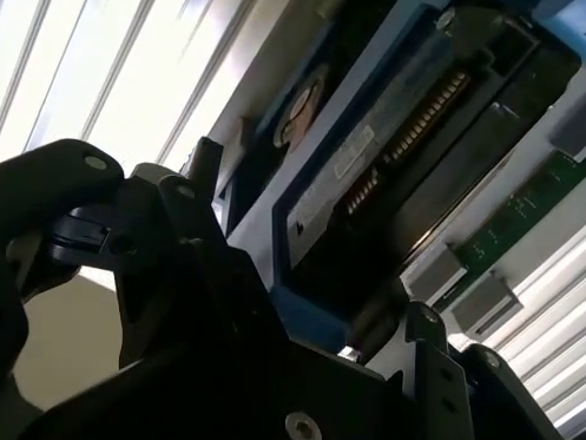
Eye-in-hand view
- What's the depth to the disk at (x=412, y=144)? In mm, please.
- 90 millimetres.
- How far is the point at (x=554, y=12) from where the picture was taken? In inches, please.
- 3 inches.
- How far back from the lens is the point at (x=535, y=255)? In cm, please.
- 28 centimetres.
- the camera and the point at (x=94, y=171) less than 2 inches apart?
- No.
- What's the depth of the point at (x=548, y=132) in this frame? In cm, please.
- 24 centimetres.
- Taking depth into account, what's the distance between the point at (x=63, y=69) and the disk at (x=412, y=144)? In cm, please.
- 20 centimetres.
